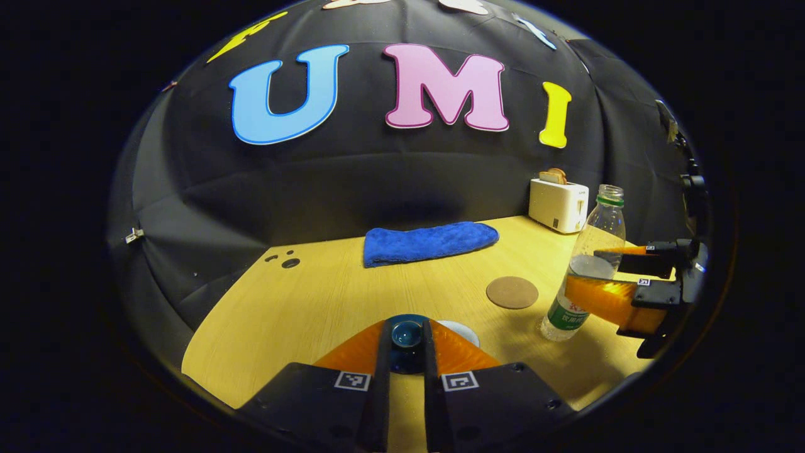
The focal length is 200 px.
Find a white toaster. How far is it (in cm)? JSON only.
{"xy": [558, 204], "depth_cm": 45.6}
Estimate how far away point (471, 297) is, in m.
0.309
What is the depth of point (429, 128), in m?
0.434
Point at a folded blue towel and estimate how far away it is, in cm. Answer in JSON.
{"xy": [431, 242], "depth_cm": 49.7}
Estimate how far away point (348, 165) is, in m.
0.457
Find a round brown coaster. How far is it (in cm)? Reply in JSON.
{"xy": [512, 292], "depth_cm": 29.4}
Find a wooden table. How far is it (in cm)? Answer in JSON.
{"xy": [302, 308], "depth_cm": 31.1}
